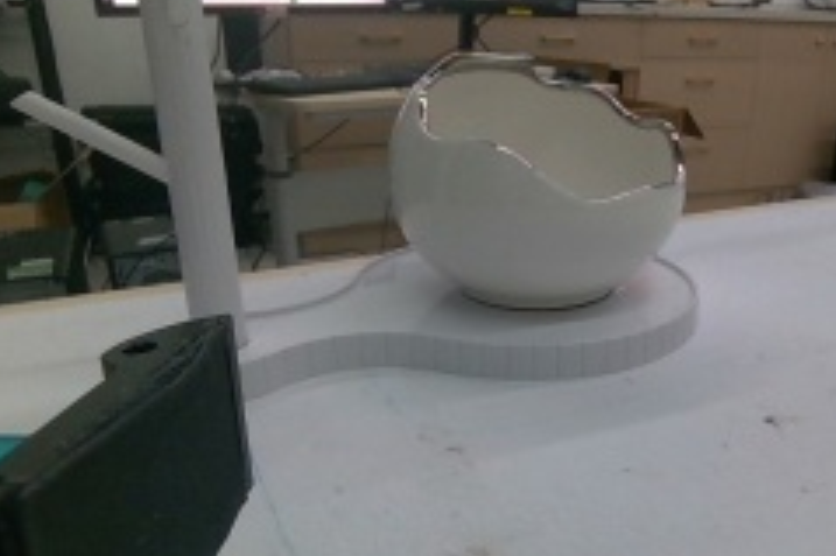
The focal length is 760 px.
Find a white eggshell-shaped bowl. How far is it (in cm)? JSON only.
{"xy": [508, 215], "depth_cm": 29.9}
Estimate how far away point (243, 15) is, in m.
1.632
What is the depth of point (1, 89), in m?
2.376
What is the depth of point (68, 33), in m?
2.578
